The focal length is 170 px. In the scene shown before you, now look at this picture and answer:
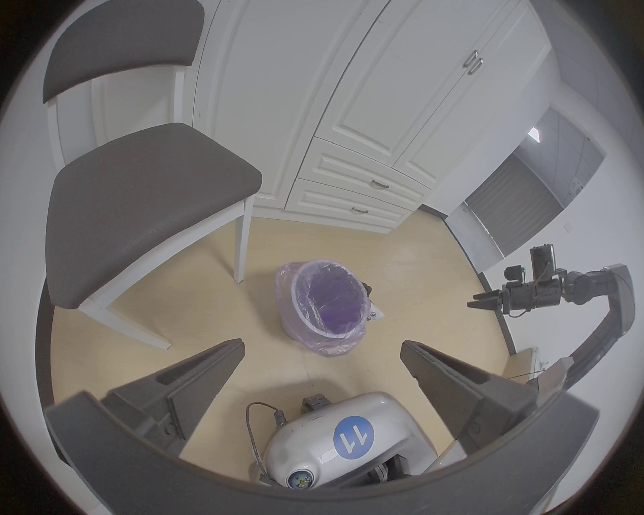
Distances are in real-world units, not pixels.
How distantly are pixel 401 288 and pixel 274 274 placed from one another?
2.419ft

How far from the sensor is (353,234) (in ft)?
3.480

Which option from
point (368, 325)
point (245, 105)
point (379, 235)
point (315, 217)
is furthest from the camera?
point (379, 235)

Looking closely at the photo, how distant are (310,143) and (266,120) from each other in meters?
0.174

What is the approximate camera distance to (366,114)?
0.489 meters

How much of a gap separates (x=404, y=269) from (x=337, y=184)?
2.354 feet

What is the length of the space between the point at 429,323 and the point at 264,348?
3.071ft

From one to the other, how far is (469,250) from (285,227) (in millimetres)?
2751

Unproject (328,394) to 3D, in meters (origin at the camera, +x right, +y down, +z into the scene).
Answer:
(0.024, 0.475, 0.507)

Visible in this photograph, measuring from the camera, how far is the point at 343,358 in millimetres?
610

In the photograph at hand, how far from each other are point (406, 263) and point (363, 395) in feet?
3.192

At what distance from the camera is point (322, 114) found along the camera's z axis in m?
0.471

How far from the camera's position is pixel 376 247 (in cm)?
108.9

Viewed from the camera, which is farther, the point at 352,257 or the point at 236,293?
the point at 352,257

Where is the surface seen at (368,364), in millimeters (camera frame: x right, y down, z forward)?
(192, 435, 628)

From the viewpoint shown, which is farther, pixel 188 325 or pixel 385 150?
pixel 385 150

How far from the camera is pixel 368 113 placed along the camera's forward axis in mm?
488

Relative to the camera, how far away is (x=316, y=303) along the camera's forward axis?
58.9 cm

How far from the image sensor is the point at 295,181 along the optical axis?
0.684m

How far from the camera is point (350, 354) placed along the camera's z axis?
0.625 meters

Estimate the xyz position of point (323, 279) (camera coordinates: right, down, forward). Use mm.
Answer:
(7, 69, 552)

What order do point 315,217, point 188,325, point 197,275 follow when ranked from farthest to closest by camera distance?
point 315,217 > point 197,275 > point 188,325

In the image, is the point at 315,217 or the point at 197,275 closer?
the point at 197,275
